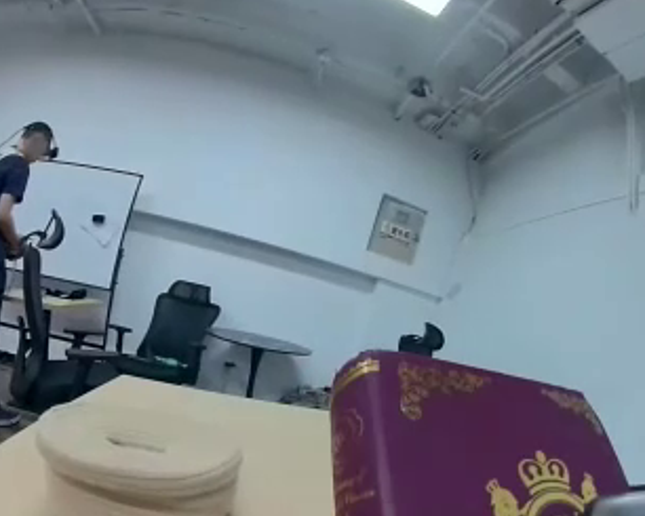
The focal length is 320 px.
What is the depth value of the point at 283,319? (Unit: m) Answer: About 2.77 meters.
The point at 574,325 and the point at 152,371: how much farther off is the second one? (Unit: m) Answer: About 0.59 meters.
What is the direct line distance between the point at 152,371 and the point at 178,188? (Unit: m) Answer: About 1.47 meters.
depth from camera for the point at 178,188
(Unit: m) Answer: About 2.75 meters.
